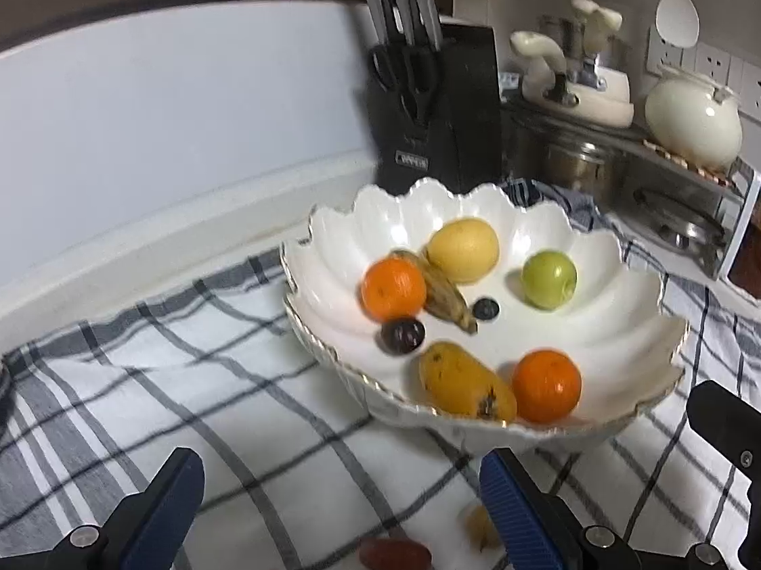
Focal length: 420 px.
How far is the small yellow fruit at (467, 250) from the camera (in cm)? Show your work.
True size ≈ 5.3 cm
Endpoints: (443, 226), (489, 272)
Size in pixels = √((489 − 443)² + (272 − 226)²) = 65 px
Distance from the camera = focal length × true size / size in pixels = 420 × 5.3 / 65 = 34.2 cm
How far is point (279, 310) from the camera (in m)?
0.327
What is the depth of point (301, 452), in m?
0.234
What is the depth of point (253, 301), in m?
0.337
